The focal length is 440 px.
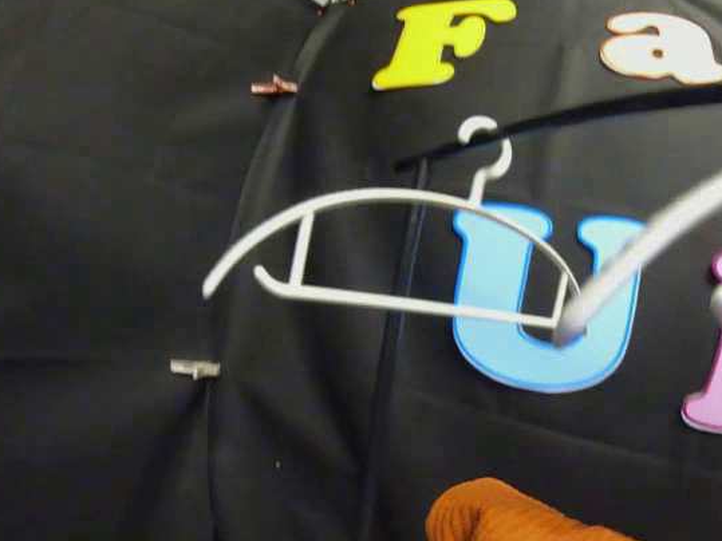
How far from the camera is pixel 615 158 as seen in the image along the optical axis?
0.561 m

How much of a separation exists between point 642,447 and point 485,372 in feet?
0.879

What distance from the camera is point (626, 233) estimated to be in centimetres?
52.3

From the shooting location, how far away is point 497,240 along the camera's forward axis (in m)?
0.638

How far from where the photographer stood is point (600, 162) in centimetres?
57.4

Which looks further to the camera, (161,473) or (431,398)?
(161,473)

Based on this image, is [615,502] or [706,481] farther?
[615,502]

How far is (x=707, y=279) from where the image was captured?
443 millimetres

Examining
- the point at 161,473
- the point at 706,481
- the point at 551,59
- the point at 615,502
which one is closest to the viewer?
the point at 706,481

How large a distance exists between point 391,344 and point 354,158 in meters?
0.550

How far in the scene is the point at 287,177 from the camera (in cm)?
96.9

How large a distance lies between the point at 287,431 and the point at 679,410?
0.725 m

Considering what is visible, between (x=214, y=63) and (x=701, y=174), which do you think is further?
(x=214, y=63)

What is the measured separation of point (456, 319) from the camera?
0.657 metres

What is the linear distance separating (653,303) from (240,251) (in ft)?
1.702

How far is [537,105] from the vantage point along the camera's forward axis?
0.645 m

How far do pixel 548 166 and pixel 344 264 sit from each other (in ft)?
1.386

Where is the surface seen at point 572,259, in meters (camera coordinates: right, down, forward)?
(0.301, -0.028, 0.565)

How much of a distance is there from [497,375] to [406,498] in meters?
0.316

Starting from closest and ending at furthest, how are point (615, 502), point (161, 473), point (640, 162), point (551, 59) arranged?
point (615, 502), point (640, 162), point (551, 59), point (161, 473)

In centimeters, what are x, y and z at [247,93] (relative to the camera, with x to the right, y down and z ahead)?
(-29.9, -50.4, 95.8)

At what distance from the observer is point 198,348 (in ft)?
2.860

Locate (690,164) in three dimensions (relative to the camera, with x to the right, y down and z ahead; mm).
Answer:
(475, -215, 493)
